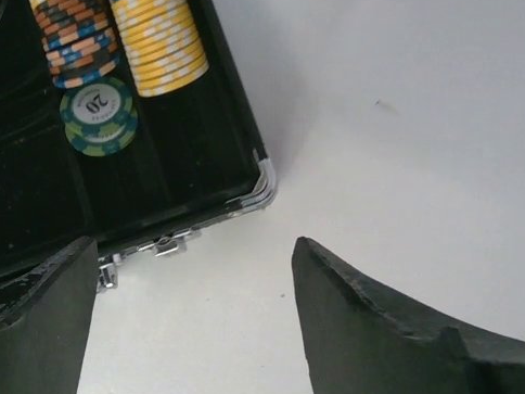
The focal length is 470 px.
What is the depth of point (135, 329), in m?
0.266
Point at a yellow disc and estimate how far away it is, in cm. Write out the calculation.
Location: (175, 61)
Endpoints: (134, 74), (203, 49)
Apparent size = sqrt((203 - 134)^2 + (74 - 49)^2) = 73 px
True size: about 3.8 cm
Depth = focal length * true size / apparent size = 470 * 3.8 / 73 = 24.5 cm
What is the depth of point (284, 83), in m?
0.262
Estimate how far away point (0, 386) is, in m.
0.075
